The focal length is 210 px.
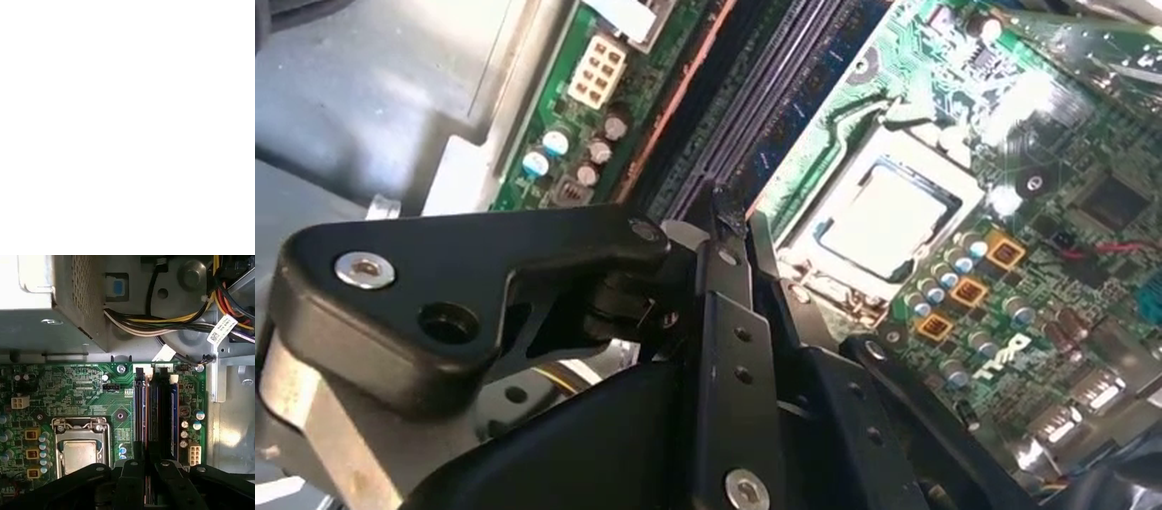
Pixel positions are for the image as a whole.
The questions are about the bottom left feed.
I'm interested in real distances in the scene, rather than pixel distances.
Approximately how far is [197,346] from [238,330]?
38 mm

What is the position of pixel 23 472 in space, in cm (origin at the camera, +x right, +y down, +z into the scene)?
(-9.9, 8.6, 19.8)

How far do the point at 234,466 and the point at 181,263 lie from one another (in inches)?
8.35

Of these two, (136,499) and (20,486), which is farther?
(20,486)

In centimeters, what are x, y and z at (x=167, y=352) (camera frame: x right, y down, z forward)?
(3.7, -2.8, 19.5)

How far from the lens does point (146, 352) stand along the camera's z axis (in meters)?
0.201

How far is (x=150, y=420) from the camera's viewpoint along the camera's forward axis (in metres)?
0.180

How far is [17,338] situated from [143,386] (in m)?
0.107

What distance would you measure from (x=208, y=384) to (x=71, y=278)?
0.172 meters

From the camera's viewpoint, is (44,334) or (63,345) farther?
(63,345)

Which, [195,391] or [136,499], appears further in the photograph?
[195,391]

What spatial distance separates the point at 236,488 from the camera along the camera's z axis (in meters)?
0.087

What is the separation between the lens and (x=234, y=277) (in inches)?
5.44

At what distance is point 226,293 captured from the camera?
0.408 feet

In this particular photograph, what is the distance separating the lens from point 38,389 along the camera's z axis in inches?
7.61

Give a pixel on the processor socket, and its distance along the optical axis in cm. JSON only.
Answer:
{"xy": [79, 452], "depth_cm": 19.3}

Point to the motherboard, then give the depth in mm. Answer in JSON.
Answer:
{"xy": [76, 393], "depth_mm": 194}

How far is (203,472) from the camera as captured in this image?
10.2 centimetres

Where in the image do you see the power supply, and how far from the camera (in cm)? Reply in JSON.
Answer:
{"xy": [22, 303], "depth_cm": 5.0}

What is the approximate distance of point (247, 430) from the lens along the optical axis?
0.710 ft
